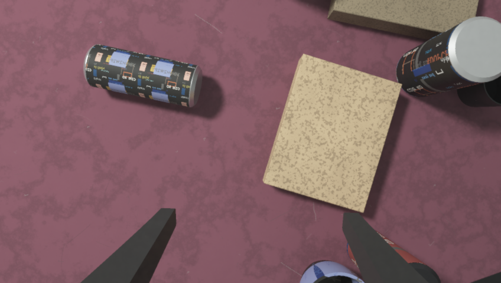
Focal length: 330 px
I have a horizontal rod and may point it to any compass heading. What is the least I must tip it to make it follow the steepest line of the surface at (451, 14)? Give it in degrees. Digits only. 0
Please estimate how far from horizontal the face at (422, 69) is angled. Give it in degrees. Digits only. 90
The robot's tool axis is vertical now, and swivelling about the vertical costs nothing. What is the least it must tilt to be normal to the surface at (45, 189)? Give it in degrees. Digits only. 0
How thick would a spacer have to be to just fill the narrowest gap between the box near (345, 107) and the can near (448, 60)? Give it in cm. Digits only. 1.1
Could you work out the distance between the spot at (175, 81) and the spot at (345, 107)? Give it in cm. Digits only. 20.9
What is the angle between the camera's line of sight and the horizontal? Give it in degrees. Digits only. 89
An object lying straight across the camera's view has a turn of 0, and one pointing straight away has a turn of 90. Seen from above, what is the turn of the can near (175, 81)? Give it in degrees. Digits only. 12
